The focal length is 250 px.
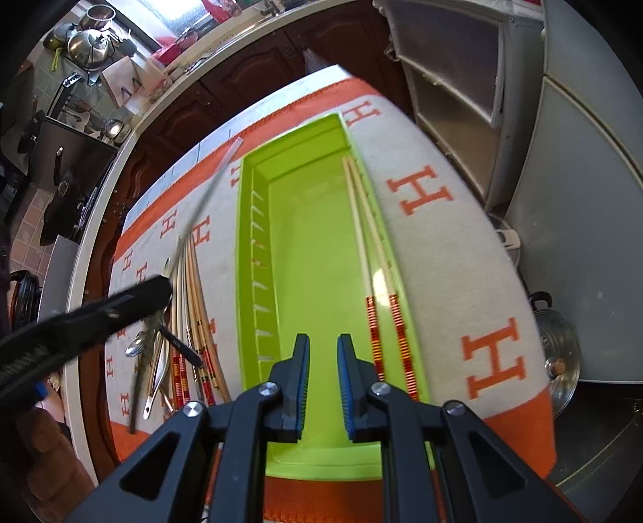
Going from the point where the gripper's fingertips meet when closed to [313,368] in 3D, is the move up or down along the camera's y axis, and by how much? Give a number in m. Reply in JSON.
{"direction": "down", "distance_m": 0.035}

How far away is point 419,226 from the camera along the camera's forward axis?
187 mm

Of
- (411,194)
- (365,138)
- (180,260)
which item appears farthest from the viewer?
(180,260)

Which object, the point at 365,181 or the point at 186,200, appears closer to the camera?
the point at 365,181

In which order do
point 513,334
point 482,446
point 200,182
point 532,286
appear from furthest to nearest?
point 532,286 > point 200,182 > point 513,334 > point 482,446

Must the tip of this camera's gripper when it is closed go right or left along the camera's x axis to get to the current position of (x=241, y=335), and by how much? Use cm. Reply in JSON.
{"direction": "left", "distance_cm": 5.9}

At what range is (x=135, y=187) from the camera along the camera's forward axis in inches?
26.37

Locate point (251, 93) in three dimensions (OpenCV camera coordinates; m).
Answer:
(-0.278, -0.721, 0.736)

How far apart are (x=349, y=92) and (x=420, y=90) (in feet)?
2.39

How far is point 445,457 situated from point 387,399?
0.03 meters

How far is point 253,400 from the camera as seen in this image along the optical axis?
7.1cm

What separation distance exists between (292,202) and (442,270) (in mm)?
163

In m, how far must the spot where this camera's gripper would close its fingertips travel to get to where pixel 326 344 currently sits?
0.06

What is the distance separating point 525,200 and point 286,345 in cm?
67.1

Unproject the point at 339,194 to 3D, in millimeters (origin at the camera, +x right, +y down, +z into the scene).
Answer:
(17, -80, 227)

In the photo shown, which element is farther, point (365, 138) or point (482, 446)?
point (365, 138)

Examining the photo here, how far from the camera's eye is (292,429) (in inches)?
2.55

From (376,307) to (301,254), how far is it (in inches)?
3.35

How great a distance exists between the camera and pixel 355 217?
8.19 inches

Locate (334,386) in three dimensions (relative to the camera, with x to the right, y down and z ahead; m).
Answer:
(0.009, 0.082, 0.173)

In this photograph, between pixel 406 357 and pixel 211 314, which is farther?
pixel 211 314

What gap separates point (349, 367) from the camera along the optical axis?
0.306ft

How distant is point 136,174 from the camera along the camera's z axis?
2.216ft

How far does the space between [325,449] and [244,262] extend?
0.17m

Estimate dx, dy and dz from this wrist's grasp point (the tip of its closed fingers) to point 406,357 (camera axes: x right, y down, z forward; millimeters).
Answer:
(56, 18, 25)

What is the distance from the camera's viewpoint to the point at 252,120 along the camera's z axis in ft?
1.22

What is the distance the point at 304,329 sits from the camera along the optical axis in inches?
7.78
